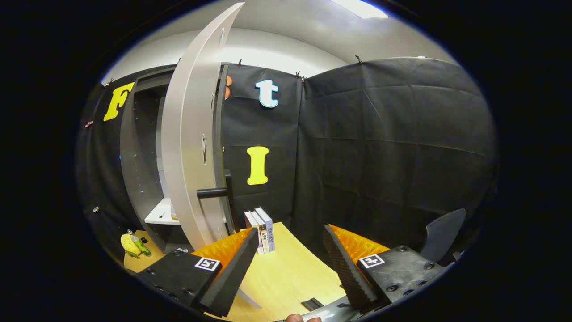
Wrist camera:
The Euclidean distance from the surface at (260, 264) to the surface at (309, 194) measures 653 mm.
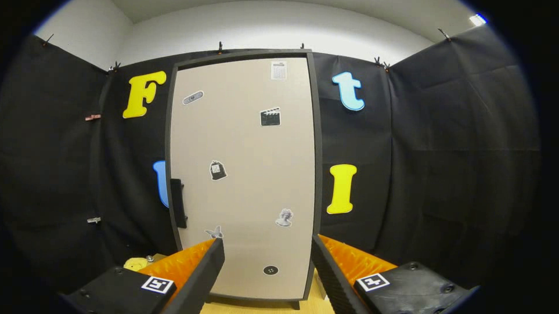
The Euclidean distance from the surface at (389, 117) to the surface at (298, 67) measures 816 mm.
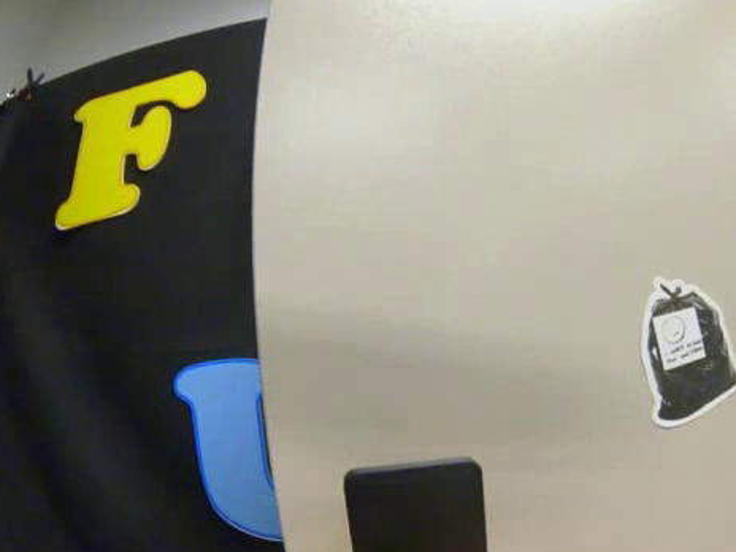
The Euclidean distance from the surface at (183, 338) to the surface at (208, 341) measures 40 mm.
